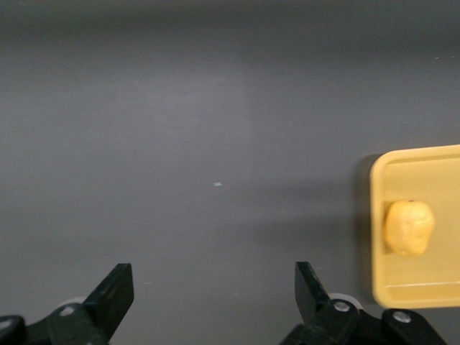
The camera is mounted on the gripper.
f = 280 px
### how far r the fingers from the apple
Answer in cm.
Around 36.6cm

